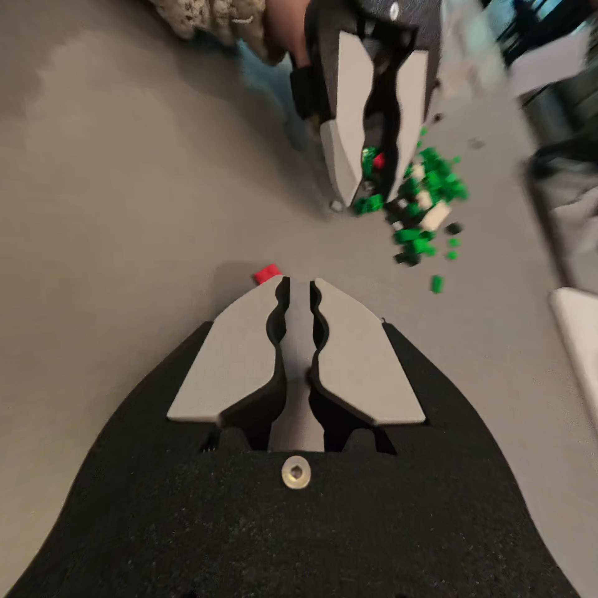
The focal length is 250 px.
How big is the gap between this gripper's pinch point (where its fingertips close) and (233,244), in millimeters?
53

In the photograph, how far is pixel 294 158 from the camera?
0.683 ft

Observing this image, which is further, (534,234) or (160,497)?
(534,234)

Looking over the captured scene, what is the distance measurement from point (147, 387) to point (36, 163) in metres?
0.149

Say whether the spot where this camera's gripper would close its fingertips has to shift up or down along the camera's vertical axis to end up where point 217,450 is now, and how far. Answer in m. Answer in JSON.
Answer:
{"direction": "down", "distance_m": 0.045}

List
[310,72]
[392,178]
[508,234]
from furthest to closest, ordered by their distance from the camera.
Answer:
[508,234]
[392,178]
[310,72]

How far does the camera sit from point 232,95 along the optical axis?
20.2cm

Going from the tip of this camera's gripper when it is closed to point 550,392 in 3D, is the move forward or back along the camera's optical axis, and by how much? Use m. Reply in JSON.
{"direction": "forward", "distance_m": 0.098}

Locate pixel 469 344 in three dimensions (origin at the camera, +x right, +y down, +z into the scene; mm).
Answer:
(149, 40, 219)

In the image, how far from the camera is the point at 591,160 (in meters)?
0.345

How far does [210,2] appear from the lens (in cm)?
17.2

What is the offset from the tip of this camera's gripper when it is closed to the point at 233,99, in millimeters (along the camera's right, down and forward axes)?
(-52, -150, 58)

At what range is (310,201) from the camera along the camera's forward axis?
20.0cm

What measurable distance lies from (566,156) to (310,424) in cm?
51.4

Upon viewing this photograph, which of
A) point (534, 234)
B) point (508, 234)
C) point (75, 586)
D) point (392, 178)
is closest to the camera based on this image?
point (75, 586)

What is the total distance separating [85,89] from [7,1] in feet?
0.221

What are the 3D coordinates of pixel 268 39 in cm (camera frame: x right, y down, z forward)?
(-2.3, -19.6, 19.0)

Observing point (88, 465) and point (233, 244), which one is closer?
point (88, 465)

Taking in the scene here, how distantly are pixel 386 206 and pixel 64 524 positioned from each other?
10.01 inches

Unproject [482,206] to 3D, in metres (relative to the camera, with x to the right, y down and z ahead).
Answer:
(0.224, -0.113, 0.307)

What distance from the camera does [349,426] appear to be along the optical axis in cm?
6.8

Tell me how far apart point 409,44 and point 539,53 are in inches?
130.41

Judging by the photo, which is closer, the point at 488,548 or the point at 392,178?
the point at 488,548

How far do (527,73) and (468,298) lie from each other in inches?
130.32

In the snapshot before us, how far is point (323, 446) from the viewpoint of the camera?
145 millimetres

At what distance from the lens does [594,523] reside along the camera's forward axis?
8.16 inches

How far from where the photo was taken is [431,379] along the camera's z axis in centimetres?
7.3
